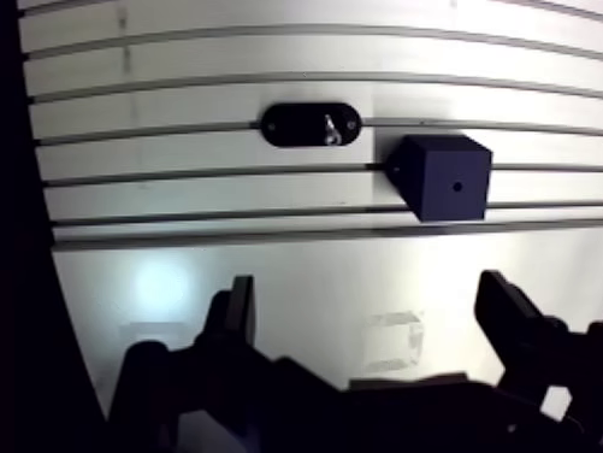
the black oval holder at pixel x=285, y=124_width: 4 cm
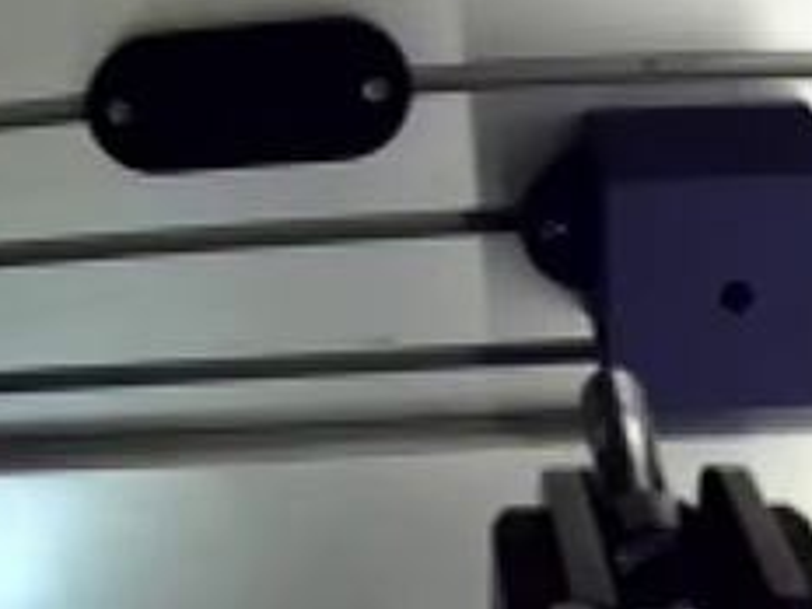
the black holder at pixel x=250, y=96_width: 5 cm
